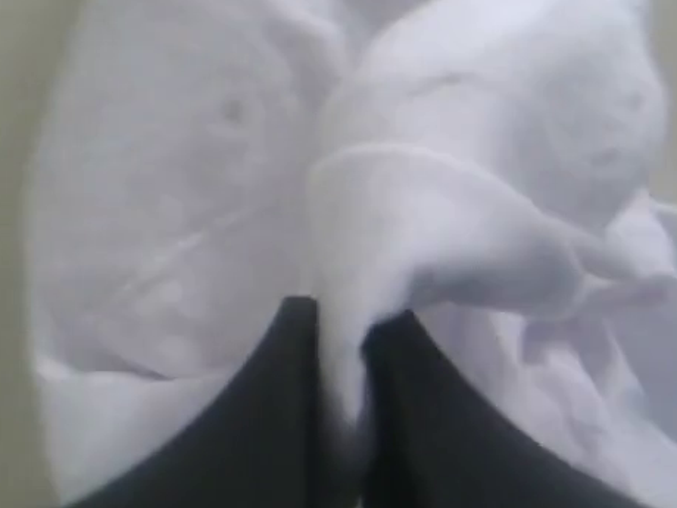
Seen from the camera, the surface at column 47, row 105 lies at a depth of 251mm.
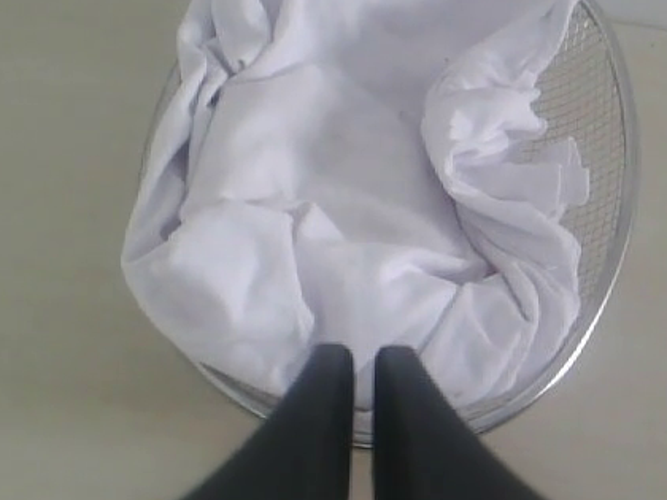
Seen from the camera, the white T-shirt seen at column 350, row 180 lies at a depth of 340mm.
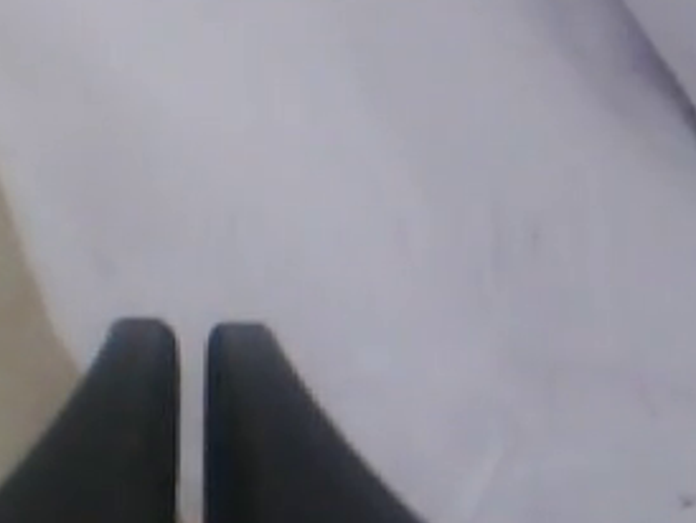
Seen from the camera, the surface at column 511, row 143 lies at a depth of 192mm.
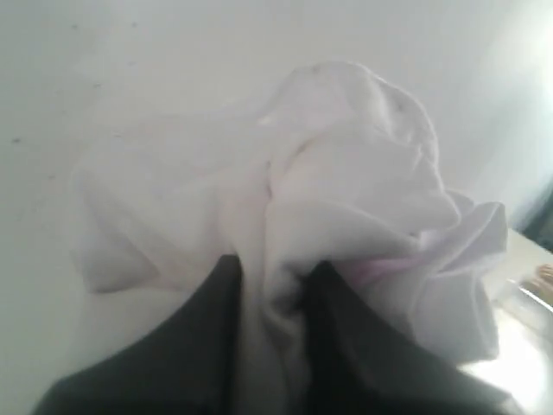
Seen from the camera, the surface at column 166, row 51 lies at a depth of 279mm.
